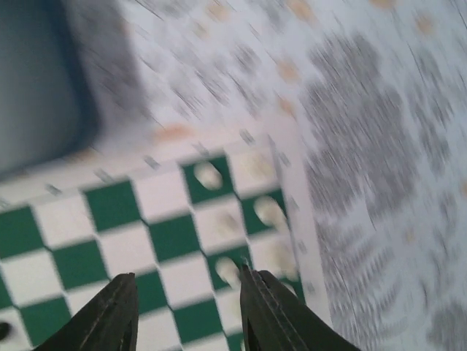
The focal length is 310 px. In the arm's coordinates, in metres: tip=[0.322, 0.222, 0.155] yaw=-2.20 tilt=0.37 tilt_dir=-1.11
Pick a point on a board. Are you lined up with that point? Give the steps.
Board: at (90, 222)
Where the gripper would land: (163, 201)
Offset right in the image ~ -0.055 m
Offset up in the image ~ -0.014 m
Image right, in the arm's axes = (cos(yaw), sin(yaw)) = (cos(-2.20), sin(-2.20)) = (-0.589, -0.808)
Image up, in the arm's axes = (-sin(yaw), cos(yaw)) = (0.808, -0.589)
Move = offset right * image right + offset up * image up = -0.055 * (-0.589, -0.808) + (-0.014) * (0.808, -0.589) = (0.021, 0.053) m
New position = tip + move = (0.322, 0.222) + (0.021, 0.053) = (0.343, 0.275) m
Length of the move = sqrt(0.021**2 + 0.053**2) = 0.057 m
Lined up (within 0.02 m)? 0.057 >= 0.02, so no
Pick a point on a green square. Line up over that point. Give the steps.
Green square: at (12, 226)
Where the gripper would land: (163, 201)
Offset right in the image ~ -0.110 m
Offset up in the image ~ -0.015 m
Image right, in the arm's axes = (cos(yaw), sin(yaw)) = (cos(-2.20), sin(-2.20)) = (-0.589, -0.808)
Image up, in the arm's axes = (-sin(yaw), cos(yaw)) = (0.808, -0.589)
Move = offset right * image right + offset up * image up = -0.110 * (-0.589, -0.808) + (-0.015) * (0.808, -0.589) = (0.053, 0.098) m
New position = tip + move = (0.322, 0.222) + (0.053, 0.098) = (0.375, 0.320) m
Length of the move = sqrt(0.053**2 + 0.098**2) = 0.111 m
Lined up before the move (within 0.02 m)? 0.111 >= 0.02, so no
